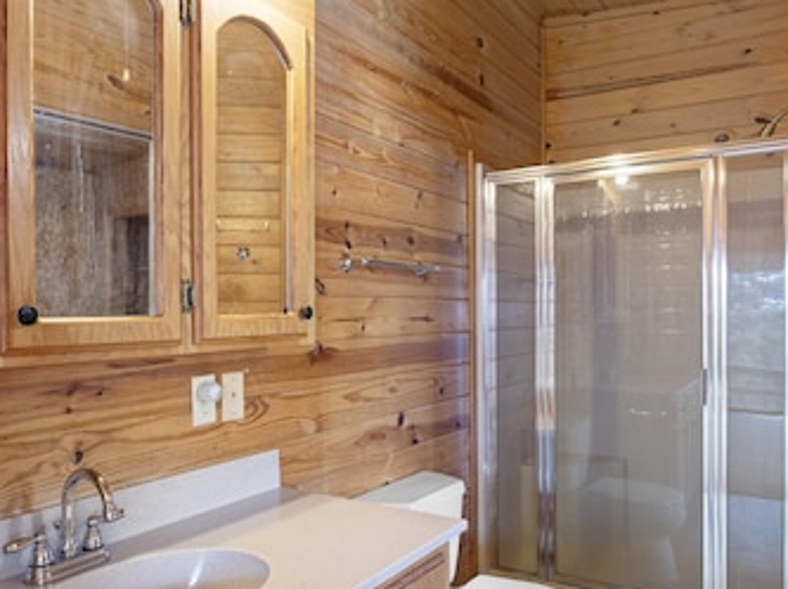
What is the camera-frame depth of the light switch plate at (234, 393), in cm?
165.0
